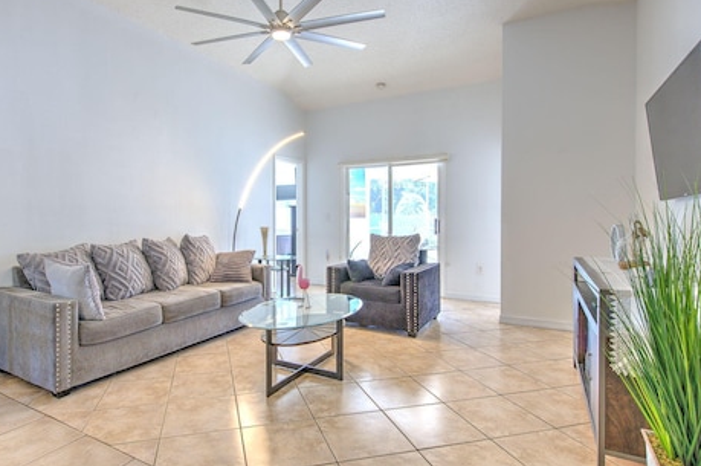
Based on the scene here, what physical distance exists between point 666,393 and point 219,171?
15.3 ft

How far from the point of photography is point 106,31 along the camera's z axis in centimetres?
354

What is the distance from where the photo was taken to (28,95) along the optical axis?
2935mm

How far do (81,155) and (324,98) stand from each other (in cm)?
389

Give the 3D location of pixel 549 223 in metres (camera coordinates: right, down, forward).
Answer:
(1.97, -0.09, 4.40)

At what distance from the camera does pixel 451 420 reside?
93.4 inches

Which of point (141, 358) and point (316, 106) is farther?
point (316, 106)

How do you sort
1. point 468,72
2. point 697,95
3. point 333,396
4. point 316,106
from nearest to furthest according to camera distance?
point 697,95 < point 333,396 < point 468,72 < point 316,106

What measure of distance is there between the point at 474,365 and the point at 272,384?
1.58 metres

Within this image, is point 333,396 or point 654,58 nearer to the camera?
point 333,396

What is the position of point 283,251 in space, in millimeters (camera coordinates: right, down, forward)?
(-1223, 324, 7007)

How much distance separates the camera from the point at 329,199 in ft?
22.2

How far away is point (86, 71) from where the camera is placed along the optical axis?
3.38 meters

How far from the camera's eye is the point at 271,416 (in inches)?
90.9

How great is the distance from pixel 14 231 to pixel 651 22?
5.35 meters

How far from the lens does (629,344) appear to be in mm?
1511

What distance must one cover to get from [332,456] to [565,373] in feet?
6.68

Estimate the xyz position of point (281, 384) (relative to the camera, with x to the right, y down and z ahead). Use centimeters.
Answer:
(-48, 102, 268)

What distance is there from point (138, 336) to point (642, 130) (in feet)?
14.9

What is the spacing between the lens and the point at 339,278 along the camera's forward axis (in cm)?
436

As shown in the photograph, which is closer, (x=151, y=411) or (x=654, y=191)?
(x=151, y=411)

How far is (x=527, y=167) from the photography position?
446 centimetres

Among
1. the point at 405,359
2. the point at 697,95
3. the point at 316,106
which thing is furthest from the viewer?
the point at 316,106
